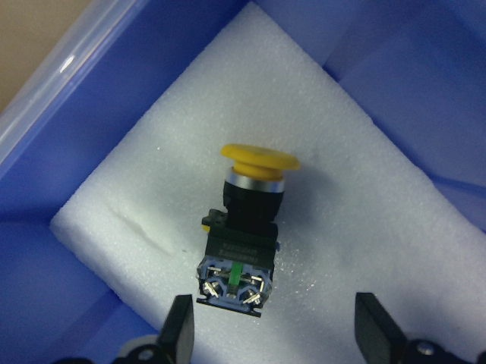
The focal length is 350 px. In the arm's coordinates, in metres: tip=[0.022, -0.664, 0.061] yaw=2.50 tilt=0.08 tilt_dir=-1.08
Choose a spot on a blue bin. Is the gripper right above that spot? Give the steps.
Blue bin: pixel (408, 58)
Where the gripper would land: (272, 283)
Gap right in the image ≈ 0.043 m
Gap up in the image ≈ 0.098 m
Image right, in the arm's axes = (cos(yaw), sin(yaw)) = (cos(2.50), sin(2.50)) = (-0.801, 0.598)
Image up, in the arm's axes = (-sin(yaw), cos(yaw)) = (-0.598, -0.801)
Move = gap right × image right + gap up × image up = 0.043 × (-0.801, 0.598) + 0.098 × (-0.598, -0.801) = (-0.093, -0.053) m
New position = tip + move = (0.022, -0.664) + (-0.093, -0.053) = (-0.071, -0.717) m
Length of the move = √((-0.093)² + (-0.053)²) = 0.107 m
Lined up (within 0.02 m)? 0.107 ≥ 0.02, so no
